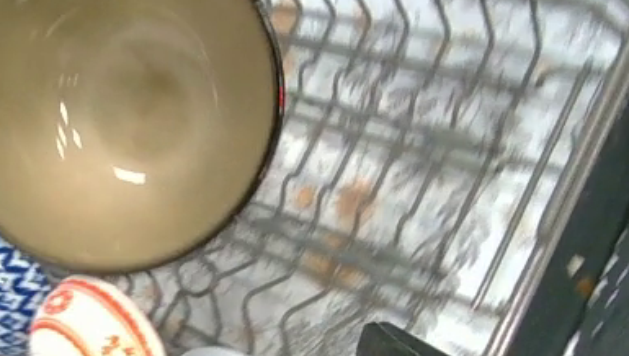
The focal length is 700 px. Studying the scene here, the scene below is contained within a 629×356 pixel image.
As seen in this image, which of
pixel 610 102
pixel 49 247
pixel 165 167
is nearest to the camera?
pixel 49 247

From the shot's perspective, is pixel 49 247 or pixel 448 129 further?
pixel 448 129

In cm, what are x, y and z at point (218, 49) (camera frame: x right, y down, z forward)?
(-3.8, -4.9, 27.4)

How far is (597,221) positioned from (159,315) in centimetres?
28.9

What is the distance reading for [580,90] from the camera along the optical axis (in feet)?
1.53

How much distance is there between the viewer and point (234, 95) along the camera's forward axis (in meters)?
0.27

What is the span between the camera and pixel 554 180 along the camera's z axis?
0.45 metres

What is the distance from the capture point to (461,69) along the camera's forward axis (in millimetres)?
498

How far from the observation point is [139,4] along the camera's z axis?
276mm

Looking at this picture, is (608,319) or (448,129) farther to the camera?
(448,129)

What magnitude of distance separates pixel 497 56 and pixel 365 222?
13.6 cm

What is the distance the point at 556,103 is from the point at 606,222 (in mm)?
81

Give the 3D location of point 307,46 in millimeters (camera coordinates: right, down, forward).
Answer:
(-8, -98, 548)

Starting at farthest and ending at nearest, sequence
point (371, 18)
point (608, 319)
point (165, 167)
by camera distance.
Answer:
1. point (371, 18)
2. point (608, 319)
3. point (165, 167)

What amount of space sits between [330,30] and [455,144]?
13.3 cm

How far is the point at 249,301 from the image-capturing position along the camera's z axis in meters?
0.48

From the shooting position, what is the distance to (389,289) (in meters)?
0.46

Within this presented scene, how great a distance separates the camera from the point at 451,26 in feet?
1.68

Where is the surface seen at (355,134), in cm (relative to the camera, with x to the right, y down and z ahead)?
(2.5, -2.9, 50.6)

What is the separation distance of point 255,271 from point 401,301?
10.3 centimetres

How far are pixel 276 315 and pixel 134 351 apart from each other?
104 mm

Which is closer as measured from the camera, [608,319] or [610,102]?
[608,319]

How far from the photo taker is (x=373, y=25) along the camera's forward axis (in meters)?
0.54
